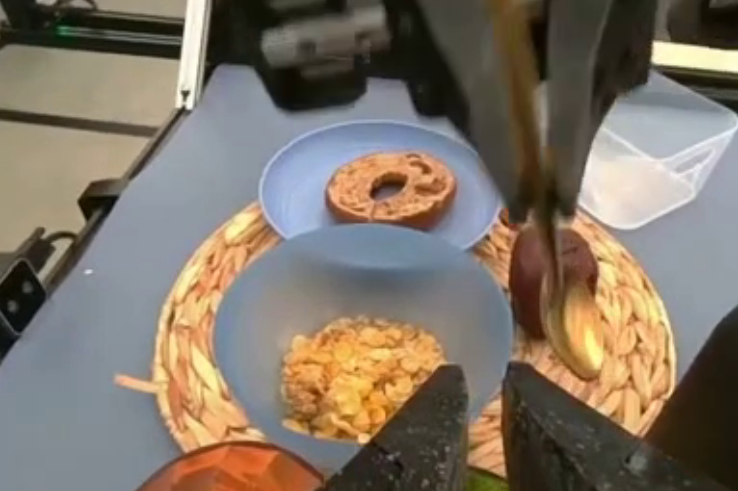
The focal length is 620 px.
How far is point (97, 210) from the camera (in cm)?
53.5
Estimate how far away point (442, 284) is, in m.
0.415
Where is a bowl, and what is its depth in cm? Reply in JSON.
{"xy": [234, 468], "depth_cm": 26.7}
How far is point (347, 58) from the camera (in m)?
0.210
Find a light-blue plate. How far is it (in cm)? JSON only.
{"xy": [303, 164], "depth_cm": 53.6}
